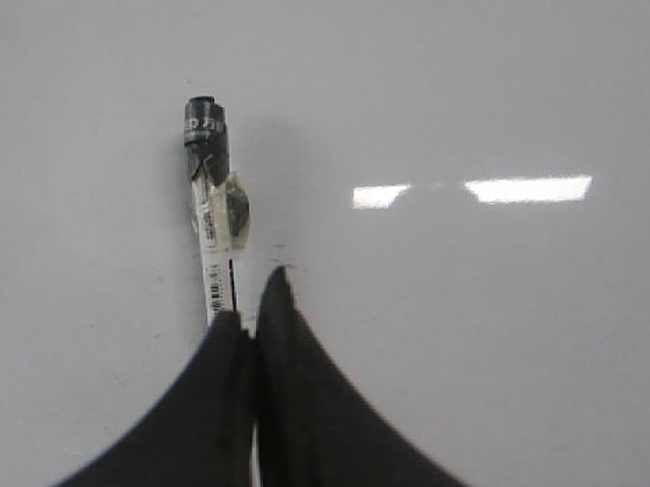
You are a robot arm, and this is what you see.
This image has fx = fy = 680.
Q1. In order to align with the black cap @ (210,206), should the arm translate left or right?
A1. left

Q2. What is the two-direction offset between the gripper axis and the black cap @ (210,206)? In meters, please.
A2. 0.021 left / 0.043 down

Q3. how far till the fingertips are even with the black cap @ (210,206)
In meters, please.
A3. 0.209

